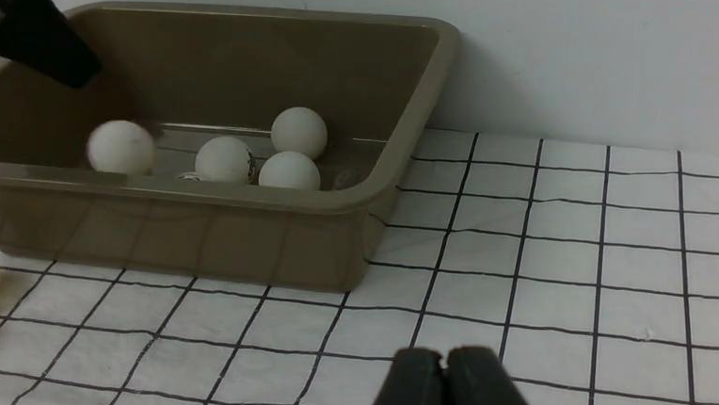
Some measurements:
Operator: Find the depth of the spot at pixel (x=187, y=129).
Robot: 0.672m
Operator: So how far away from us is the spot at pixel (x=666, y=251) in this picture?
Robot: 0.509m
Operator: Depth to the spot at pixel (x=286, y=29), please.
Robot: 0.610m
